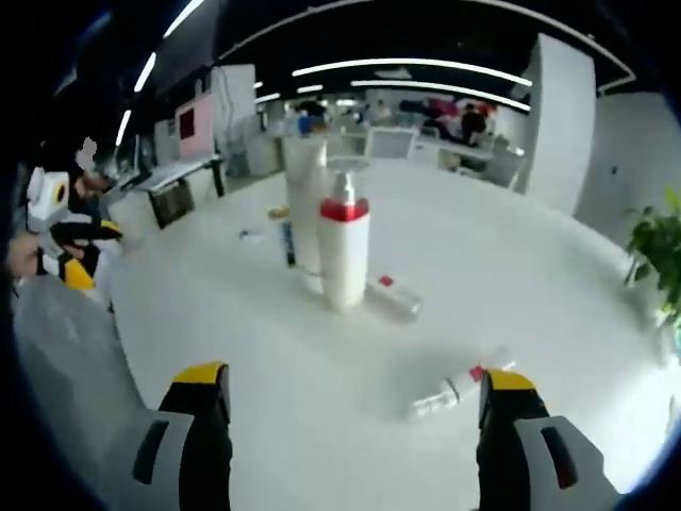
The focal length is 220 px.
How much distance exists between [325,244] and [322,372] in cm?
12.5

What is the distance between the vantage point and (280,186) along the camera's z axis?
2.178 feet

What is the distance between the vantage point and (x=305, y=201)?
0.215 metres

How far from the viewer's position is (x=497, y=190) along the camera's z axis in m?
0.760

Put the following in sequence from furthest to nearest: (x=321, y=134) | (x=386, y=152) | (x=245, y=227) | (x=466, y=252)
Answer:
(x=321, y=134), (x=386, y=152), (x=245, y=227), (x=466, y=252)

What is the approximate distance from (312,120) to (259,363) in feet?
10.764

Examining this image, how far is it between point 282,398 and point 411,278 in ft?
0.750

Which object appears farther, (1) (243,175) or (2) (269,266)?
(1) (243,175)

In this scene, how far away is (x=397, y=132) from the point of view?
156.2 centimetres

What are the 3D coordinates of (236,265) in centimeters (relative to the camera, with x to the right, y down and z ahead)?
(-19.2, -0.2, 33.3)

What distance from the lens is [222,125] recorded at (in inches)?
116.67

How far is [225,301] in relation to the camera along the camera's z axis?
269mm

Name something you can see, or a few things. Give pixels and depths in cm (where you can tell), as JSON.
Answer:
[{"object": "red band", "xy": [477, 373]}, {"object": "pump bottle", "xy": [345, 253], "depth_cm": 21.1}, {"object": "small bottle", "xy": [395, 298], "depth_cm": 25.1}, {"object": "tube", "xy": [302, 202], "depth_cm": 21.7}]

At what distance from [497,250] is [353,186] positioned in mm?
349

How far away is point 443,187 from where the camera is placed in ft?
2.247

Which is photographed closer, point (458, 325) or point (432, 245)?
point (458, 325)

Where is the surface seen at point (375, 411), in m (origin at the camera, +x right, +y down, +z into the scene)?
(0.018, 0.128, 0.170)

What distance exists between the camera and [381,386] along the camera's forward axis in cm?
19.0
